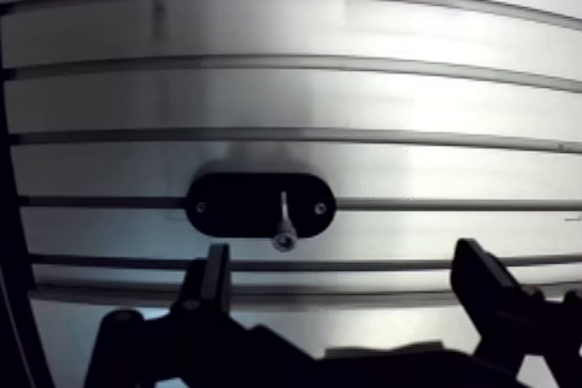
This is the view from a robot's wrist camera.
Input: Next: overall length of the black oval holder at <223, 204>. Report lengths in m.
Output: 0.106 metres
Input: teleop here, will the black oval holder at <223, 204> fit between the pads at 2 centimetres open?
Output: No
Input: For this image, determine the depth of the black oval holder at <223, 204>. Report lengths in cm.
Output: 31.6 centimetres
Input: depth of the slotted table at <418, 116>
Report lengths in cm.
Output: 30.6 centimetres
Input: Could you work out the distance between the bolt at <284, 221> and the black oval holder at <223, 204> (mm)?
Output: 50 millimetres
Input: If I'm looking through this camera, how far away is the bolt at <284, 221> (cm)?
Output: 28.9 centimetres
